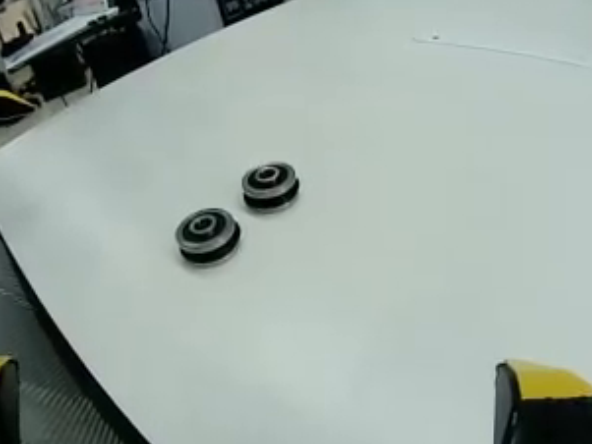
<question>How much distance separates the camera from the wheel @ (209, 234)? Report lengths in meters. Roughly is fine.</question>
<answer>about 0.27 m</answer>
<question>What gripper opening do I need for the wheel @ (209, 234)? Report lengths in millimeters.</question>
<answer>about 43 mm</answer>
